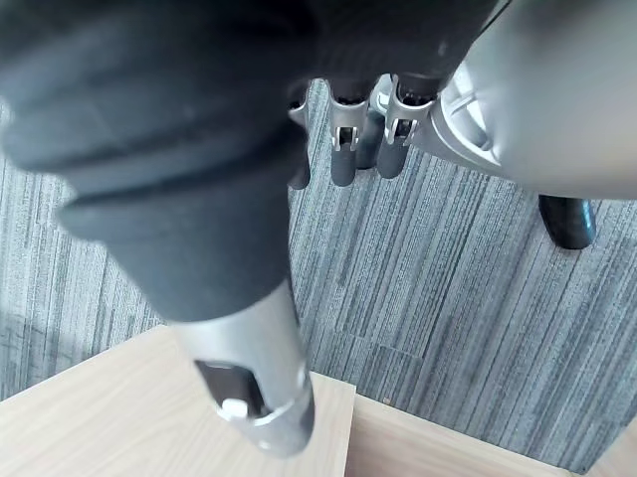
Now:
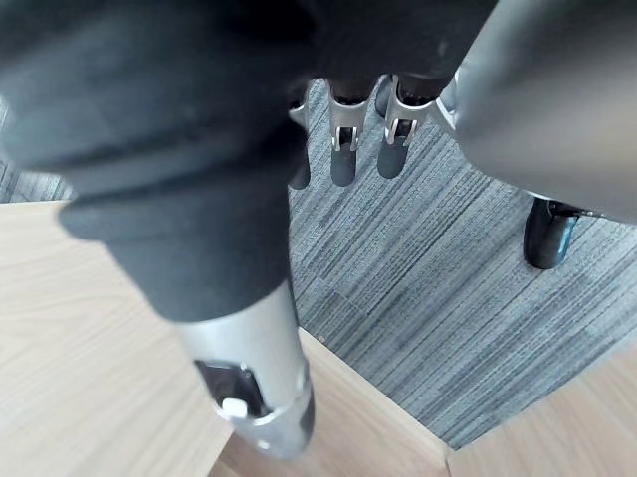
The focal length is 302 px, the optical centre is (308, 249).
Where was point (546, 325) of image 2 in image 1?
[613, 303]
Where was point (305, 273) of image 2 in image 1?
[343, 337]
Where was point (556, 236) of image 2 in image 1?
[577, 212]
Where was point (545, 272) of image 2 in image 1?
[584, 251]
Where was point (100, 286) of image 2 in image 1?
[150, 432]
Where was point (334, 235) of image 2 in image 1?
[357, 289]
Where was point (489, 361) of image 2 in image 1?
[571, 362]
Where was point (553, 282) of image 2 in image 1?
[598, 257]
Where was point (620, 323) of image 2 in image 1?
out of view
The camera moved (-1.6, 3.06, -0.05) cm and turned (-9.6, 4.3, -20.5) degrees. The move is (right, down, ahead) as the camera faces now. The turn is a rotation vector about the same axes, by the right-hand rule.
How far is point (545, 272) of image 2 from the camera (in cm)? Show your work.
Same point in image 1: (584, 251)
Lens distortion: small
With the camera's turn undone = (584, 251) rotated by (9.6, -4.3, 20.5) degrees = (534, 289)
Parallax in y = 289 - 272 = 17 px
Pixels from centre = 289 - 249 = 40 px
Depth = (focal length × move down - pixels from centre × move ahead) / parallax = (302 × 3.06 - 40 × (-0.05)) / 17 = (924.12 - (-2)) / 17 = 926.12 / 17 = 54.5 cm
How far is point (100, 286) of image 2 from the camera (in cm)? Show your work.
Same point in image 1: (150, 432)
Lens distortion: small
With the camera's turn undone = (150, 432) rotated by (9.6, -4.3, 20.5) degrees = (87, 309)
Parallax in y = 309 - 286 = 23 px
Pixels from centre = 309 - 249 = 60 px
Depth = (focal length × move down - pixels from centre × move ahead) / parallax = (302 × 3.06 - 60 × (-0.05)) / 23 = (924.12 - (-3)) / 23 = 927.12 / 23 = 40.3 cm
